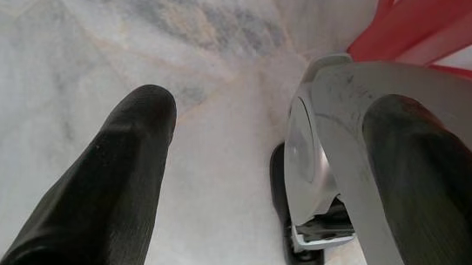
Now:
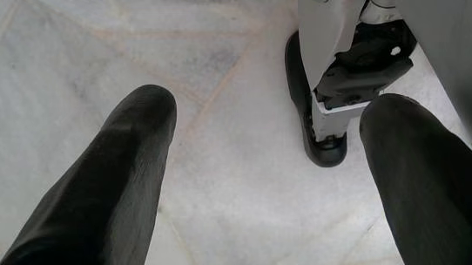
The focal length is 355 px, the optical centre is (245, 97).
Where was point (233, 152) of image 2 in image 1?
[172, 181]
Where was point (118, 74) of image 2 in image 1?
[98, 79]
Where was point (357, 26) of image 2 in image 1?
moved
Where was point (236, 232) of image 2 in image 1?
[147, 261]
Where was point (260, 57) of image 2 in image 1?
[224, 105]
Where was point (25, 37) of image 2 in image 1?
[35, 25]
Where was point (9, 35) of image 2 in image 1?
[23, 18]
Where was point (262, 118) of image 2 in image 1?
[208, 159]
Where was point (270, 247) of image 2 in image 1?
out of view
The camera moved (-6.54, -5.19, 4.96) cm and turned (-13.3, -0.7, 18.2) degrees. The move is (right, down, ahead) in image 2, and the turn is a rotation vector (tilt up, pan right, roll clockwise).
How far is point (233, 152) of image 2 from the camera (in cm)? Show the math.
Same point in image 1: (172, 181)
Lens distortion: small
Without the rotation = (172, 181) rotated by (13.3, 0.7, -18.2) degrees = (195, 115)
Shift in x = 195 - 233 = -38 px
Pixels from centre = 195 - 245 = -50 px
Depth = (focal length * move right - pixels from centre * move ahead) / shift = (355 * (-6.54) - (-50) * 4.96) / (-38) = (-2321.7 - (-248)) / (-38) = -2073.7 / (-38) = 54.6 cm
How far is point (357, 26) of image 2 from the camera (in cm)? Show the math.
Same point in image 1: it moved, so can't triangulate
Depth ≈ 22.8 cm
